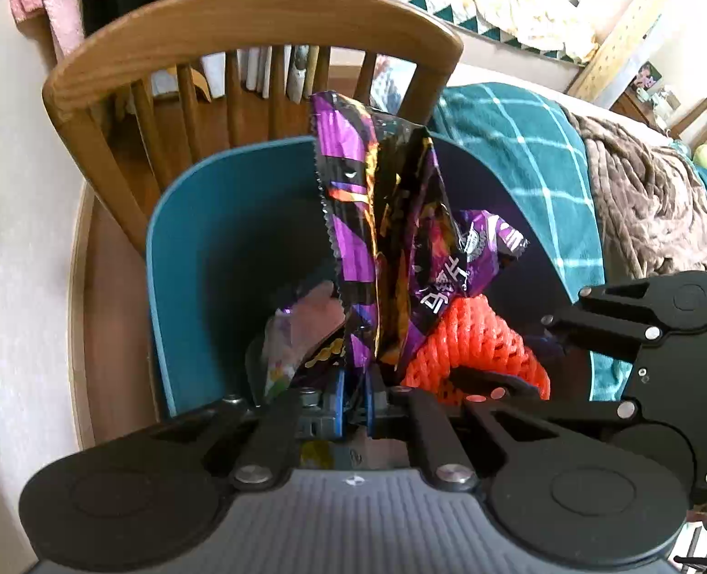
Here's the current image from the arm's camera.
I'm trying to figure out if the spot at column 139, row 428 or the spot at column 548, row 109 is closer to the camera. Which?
spot at column 548, row 109

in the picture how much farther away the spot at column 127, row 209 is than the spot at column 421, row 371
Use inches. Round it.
8

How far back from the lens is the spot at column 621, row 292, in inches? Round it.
5

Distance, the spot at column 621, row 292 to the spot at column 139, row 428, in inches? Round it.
38

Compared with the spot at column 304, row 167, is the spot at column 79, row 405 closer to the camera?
no

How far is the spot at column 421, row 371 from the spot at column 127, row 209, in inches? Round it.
16

